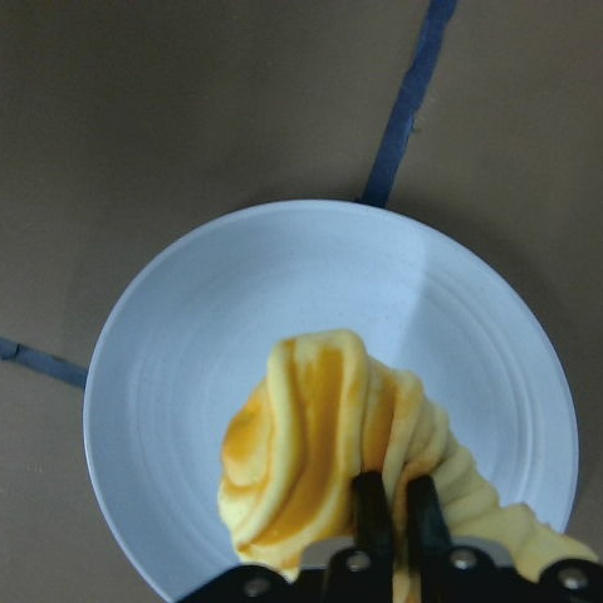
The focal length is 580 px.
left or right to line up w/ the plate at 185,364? Left
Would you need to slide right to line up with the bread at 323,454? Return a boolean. False
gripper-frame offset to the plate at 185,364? Left: 8.5 centimeters, up: 2.1 centimeters and forward: 9.7 centimeters
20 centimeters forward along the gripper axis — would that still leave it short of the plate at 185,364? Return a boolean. False
